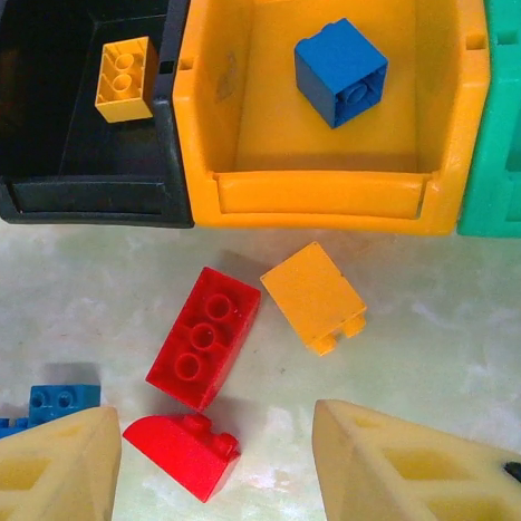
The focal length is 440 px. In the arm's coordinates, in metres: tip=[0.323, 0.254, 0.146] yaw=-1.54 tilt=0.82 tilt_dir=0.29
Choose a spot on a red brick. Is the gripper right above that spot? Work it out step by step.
Red brick: pixel (204, 337)
Where the gripper would land: (289, 416)
Error right in the picture ≈ -0.037 m
Error up in the picture ≈ 0.038 m
Picture right, in the arm's axes = (cos(yaw), sin(yaw)) = (cos(-1.54), sin(-1.54)) = (0.031, -1.000)
Picture up, in the arm's axes = (-sin(yaw), cos(yaw)) = (1.000, 0.031)
Move = error right × picture right + error up × picture up = -0.037 × (0.031, -1.000) + 0.038 × (1.000, 0.031) = (0.037, 0.038) m
New position = tip + move = (0.323, 0.254) + (0.037, 0.038) = (0.360, 0.292) m
Length of the move = √(0.037² + 0.038²) = 0.053 m
Lined up (within 0.02 m)? 0.053 ≥ 0.02, so no
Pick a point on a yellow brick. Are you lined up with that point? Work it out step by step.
Yellow brick: pixel (314, 296)
Where the gripper would land: (289, 416)
Error right in the picture ≈ 0.019 m
Error up in the picture ≈ 0.050 m
Picture right, in the arm's axes = (cos(yaw), sin(yaw)) = (cos(-1.54), sin(-1.54)) = (0.031, -1.000)
Picture up, in the arm's axes = (-sin(yaw), cos(yaw)) = (1.000, 0.031)
Move = error right × picture right + error up × picture up = 0.019 × (0.031, -1.000) + 0.050 × (1.000, 0.031) = (0.051, -0.017) m
New position = tip + move = (0.323, 0.254) + (0.051, -0.017) = (0.374, 0.237) m
Length of the move = √(0.051² + (-0.017)²) = 0.054 m
Lined up (within 0.02 m)? 0.054 ≥ 0.02, so no
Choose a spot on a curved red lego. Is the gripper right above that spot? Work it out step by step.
Curved red lego: pixel (182, 454)
Where the gripper would land: (289, 416)
Error right in the picture ≈ -0.044 m
Error up in the picture ≈ -0.015 m
Picture right, in the arm's axes = (cos(yaw), sin(yaw)) = (cos(-1.54), sin(-1.54)) = (0.031, -1.000)
Picture up, in the arm's axes = (-sin(yaw), cos(yaw)) = (1.000, 0.031)
Move = error right × picture right + error up × picture up = -0.044 × (0.031, -1.000) + (-0.015) × (1.000, 0.031) = (-0.016, 0.044) m
New position = tip + move = (0.323, 0.254) + (-0.016, 0.044) = (0.307, 0.298) m
Length of the move = √((-0.016)² + 0.044²) = 0.047 m
Lined up (within 0.02 m)? 0.047 ≥ 0.02, so no
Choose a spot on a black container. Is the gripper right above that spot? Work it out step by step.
Black container: pixel (70, 198)
Where the gripper would land: (289, 416)
Error right in the picture ≈ -0.104 m
Error up in the picture ≈ 0.115 m
Picture right, in the arm's axes = (cos(yaw), sin(yaw)) = (cos(-1.54), sin(-1.54)) = (0.031, -1.000)
Picture up, in the arm's axes = (-sin(yaw), cos(yaw)) = (1.000, 0.031)
Move = error right × picture right + error up × picture up = -0.104 × (0.031, -1.000) + 0.115 × (1.000, 0.031) = (0.112, 0.108) m
New position = tip + move = (0.323, 0.254) + (0.112, 0.108) = (0.435, 0.362) m
Length of the move = √(0.112² + 0.108²) = 0.156 m
Lined up (within 0.02 m)? 0.156 ≥ 0.02, so no
